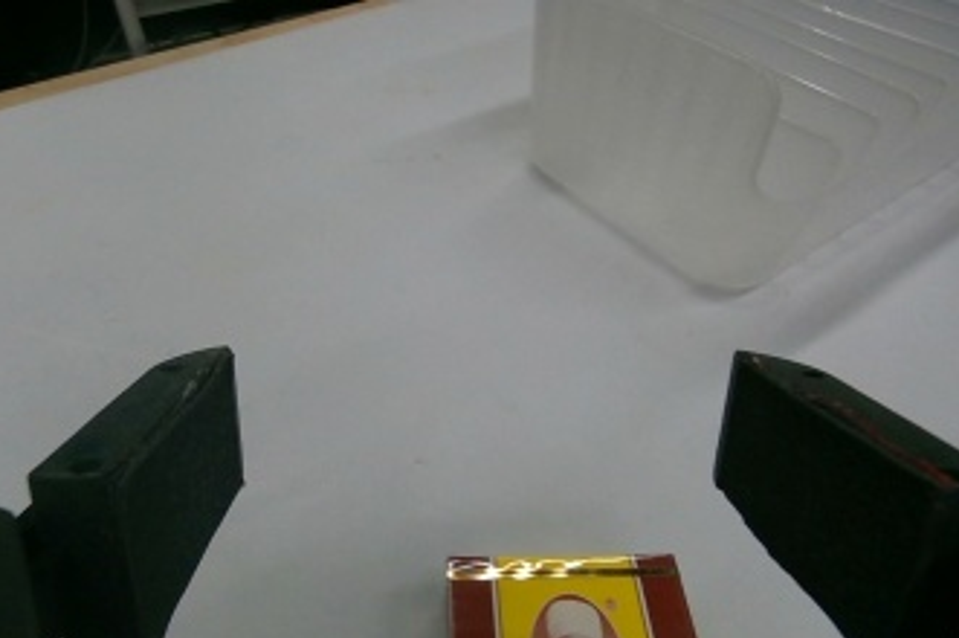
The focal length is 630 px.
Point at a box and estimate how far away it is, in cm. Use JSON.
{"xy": [572, 627], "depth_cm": 14.9}
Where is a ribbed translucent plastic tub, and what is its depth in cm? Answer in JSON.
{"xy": [743, 120], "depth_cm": 20.0}
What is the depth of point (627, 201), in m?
0.267
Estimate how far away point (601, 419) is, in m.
0.218
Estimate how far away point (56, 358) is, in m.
0.238
